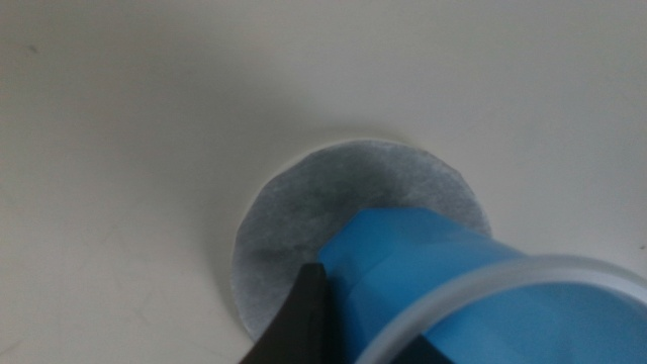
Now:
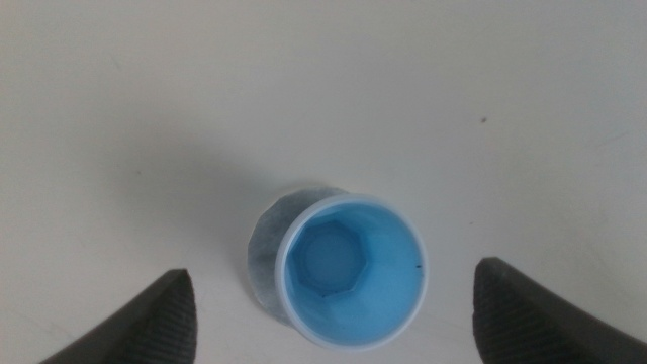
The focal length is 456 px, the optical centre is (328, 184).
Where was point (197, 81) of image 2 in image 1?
out of view
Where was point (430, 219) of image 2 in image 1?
[580, 211]
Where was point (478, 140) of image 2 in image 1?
out of view
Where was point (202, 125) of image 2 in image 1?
out of view
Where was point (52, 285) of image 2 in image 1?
out of view
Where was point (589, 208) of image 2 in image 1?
out of view
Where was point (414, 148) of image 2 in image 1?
[590, 69]
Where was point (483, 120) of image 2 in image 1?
out of view
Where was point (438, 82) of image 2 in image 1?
out of view
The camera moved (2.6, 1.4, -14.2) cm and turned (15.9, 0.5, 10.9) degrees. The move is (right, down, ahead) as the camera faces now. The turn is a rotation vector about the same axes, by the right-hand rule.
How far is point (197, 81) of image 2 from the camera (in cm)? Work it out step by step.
Same point in image 1: out of view, so can't triangulate
Estimated depth ≈ 28.8 cm
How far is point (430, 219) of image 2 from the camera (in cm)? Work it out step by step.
Same point in image 1: (580, 211)
Lens distortion: small
Without the rotation = (580, 211) rotated by (-15.9, -0.5, -10.9) degrees = (598, 291)
Disparity in x = 598 - 430 = 168 px
Pixels from centre = 598 - 328 = 270 px
Depth = (focal length · move right - pixels from centre · move ahead) / disparity = (456 · 2.6 - 270 · (-14.2)) / 168 = (1185.6 - (-3834)) / 168 = 5019.6 / 168 = 29.9 cm
